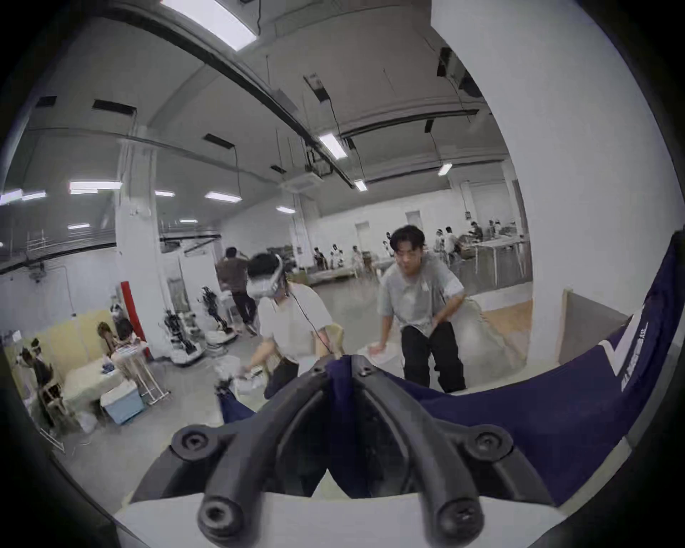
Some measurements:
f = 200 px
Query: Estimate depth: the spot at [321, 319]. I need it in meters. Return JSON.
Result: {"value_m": 1.19}
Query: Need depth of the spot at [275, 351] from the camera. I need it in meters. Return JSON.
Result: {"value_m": 1.27}
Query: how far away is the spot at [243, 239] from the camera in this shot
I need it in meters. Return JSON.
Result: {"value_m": 8.39}
